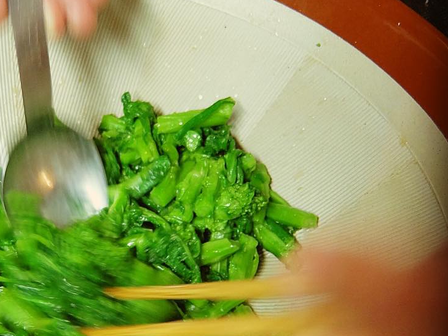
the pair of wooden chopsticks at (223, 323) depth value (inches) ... 15.2
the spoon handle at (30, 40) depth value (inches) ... 16.1
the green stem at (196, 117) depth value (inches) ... 18.0
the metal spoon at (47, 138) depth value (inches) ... 17.3
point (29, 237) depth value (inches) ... 16.7
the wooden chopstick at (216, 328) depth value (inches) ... 15.1
